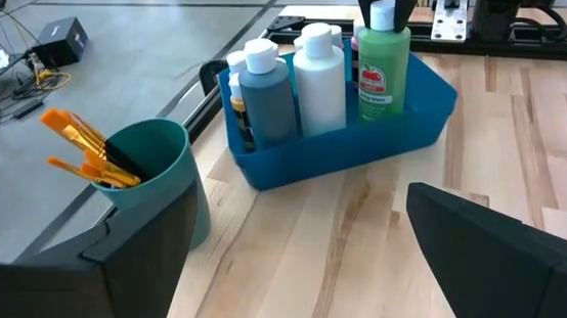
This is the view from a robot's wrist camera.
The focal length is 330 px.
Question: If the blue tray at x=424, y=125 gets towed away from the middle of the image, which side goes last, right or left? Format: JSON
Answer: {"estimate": "left"}

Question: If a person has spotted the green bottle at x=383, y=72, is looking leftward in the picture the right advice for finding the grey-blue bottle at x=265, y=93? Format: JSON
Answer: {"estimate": "yes"}

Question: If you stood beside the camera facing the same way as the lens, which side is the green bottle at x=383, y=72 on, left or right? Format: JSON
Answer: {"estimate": "right"}

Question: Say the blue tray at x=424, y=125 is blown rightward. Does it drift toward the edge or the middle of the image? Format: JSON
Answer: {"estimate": "the edge"}

